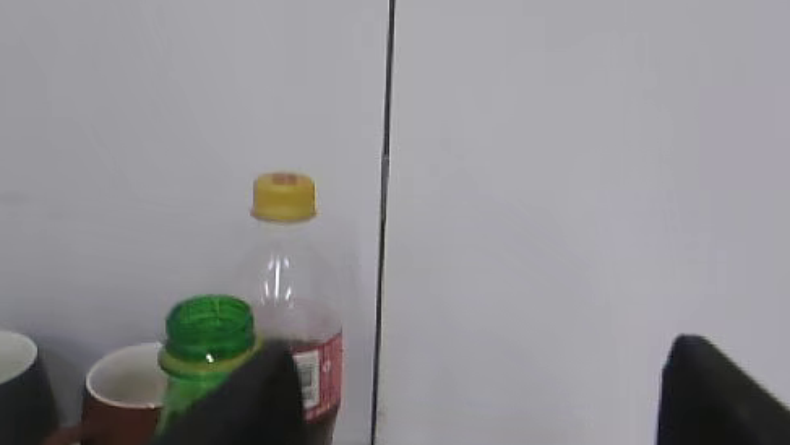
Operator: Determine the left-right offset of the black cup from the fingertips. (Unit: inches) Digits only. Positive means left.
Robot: 10
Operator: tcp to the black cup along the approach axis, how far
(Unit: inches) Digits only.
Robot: 11
